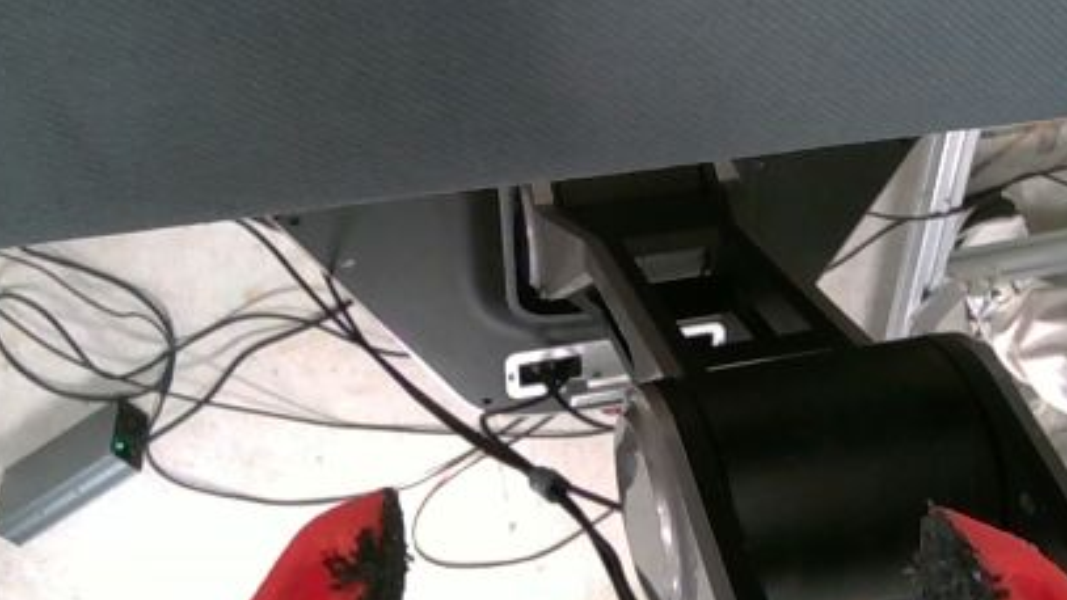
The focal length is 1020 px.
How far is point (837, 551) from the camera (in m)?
0.442
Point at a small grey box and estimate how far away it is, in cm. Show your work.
Location: (66, 478)
Opposite edges: (50, 443), (86, 501)
Span in pixels = sqrt((86 - 50)^2 + (501 - 443)^2) = 68 px
True span ≈ 9.0 cm
Distance from the camera = focal length * true span / span in pixels = 1020 * 9.0 / 68 = 135.0 cm
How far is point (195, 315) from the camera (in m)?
1.259
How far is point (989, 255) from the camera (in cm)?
132.5
